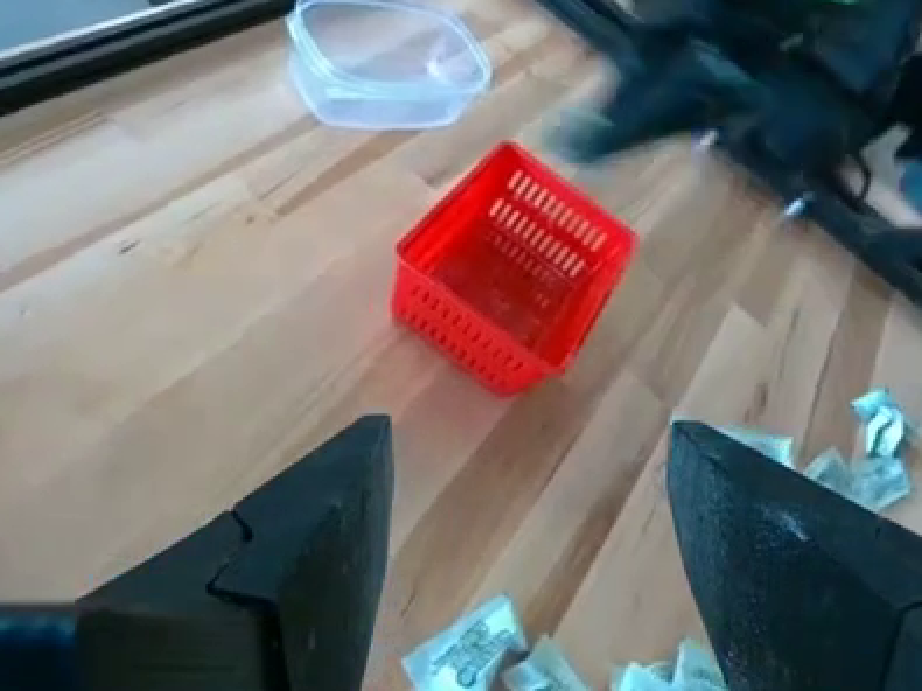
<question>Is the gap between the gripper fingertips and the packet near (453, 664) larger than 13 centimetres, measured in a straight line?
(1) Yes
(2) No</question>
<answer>1</answer>
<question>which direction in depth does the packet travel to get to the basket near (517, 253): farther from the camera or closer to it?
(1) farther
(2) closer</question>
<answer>1</answer>
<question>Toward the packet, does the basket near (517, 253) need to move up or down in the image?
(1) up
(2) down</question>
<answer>2</answer>
